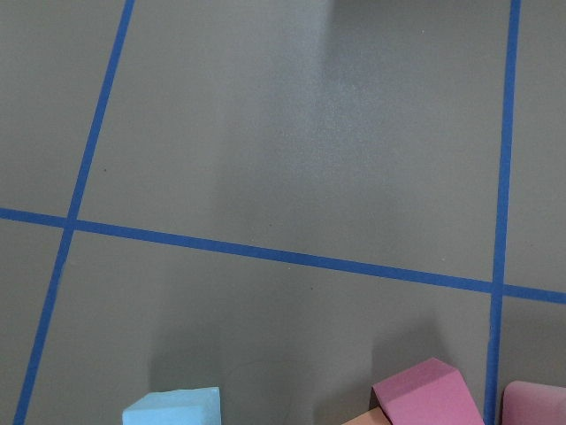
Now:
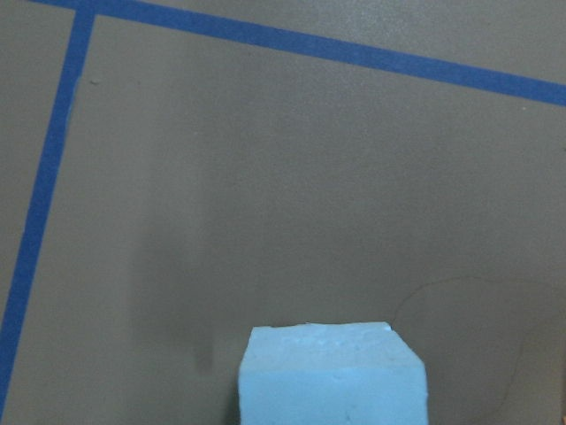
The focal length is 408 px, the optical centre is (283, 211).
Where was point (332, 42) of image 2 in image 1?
[191, 239]
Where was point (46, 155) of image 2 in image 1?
[46, 304]
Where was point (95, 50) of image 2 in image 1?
[73, 248]
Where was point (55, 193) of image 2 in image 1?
[50, 324]
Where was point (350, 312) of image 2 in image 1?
[201, 382]
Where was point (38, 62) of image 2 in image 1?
[44, 255]
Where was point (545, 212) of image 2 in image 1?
[301, 323]
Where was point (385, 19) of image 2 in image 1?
[217, 225]
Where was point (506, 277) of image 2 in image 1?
[282, 359]
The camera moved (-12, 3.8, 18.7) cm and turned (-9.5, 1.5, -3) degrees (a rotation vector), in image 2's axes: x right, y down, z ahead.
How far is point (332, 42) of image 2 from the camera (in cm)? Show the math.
Same point in image 1: (191, 239)
Lens distortion: small
With the camera's turn undone = (191, 239) rotated by (9.5, -1.5, 3) degrees = (180, 166)
Shift in x = 180 − 332 = -152 px
Pixels from centre = 180 − 283 = -103 px
Depth = (focal length × move right − pixels from centre × move ahead) ÷ shift = (408 × (-12) − (-103) × 18.7) ÷ (-152) = (-4896 − (-1926.1)) ÷ (-152) = -2969.9 ÷ (-152) = 19.5 cm
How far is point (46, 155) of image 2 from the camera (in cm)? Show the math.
Same point in image 1: (46, 304)
Lens distortion: small
With the camera's turn undone = (46, 304) rotated by (9.5, -1.5, 3) degrees = (34, 223)
Shift in y = 223 − 155 = 68 px
Pixels from centre = 223 − 211 = 12 px
Depth = (focal length × move down − pixels from centre × move ahead) ÷ shift = (408 × 3.8 − 12 × 18.7) ÷ 68 = (1550.4 − 224.4) ÷ 68 = 1326 ÷ 68 = 19.5 cm
